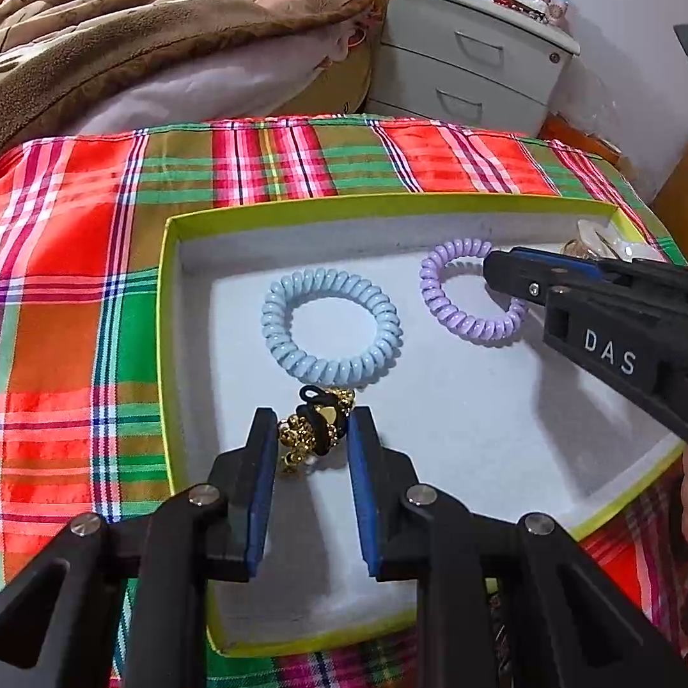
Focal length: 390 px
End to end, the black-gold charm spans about 1.3in.
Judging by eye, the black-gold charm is 4.8in from the camera.
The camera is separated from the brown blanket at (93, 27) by 11.8in.
